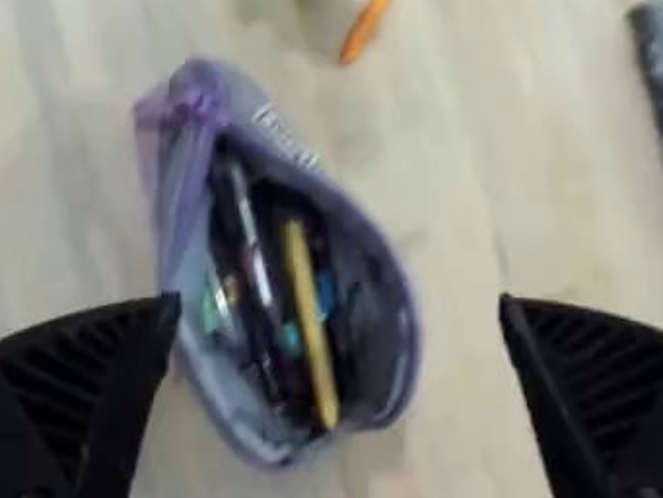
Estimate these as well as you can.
line length the point at (226, 298) to the point at (471, 456) (cm):
18.4
depth at the point at (471, 456) (cm):
43.7
the point at (522, 49) depth (cm):
46.7
the point at (477, 26) z distance from camera (cm):
46.0
depth of the point at (199, 436) (cm):
39.6
